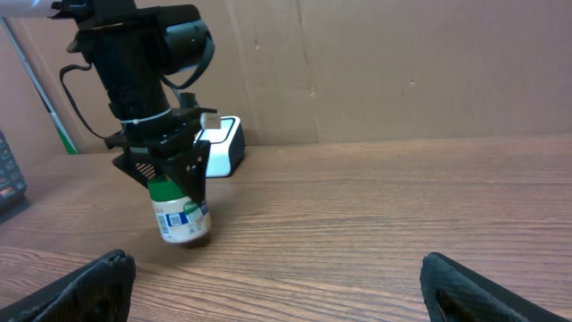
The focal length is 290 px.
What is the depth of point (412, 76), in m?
0.530
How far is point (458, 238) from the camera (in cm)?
32.9
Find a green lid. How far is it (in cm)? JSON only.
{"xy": [165, 191], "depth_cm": 34.4}
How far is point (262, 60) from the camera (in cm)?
60.6
